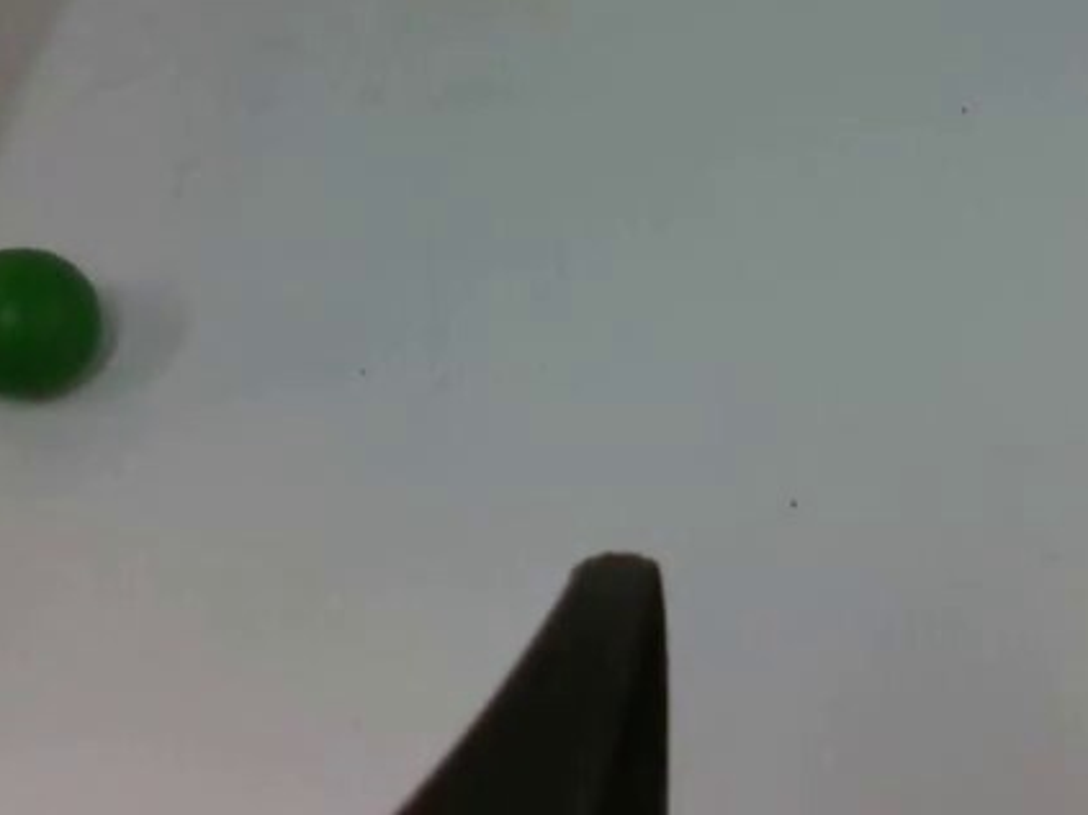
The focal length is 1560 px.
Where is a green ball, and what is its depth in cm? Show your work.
Position in the image: (19, 322)
Opposite edges: (20, 248), (20, 399)
Size in pixels = 399 - 248 = 151 px
Real size ~ 4.4 cm
Distance = focal length * real size / size in pixels = 1560 * 4.4 / 151 = 45.5 cm
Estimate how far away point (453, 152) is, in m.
0.538
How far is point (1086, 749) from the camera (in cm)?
40.2
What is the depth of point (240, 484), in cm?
45.3
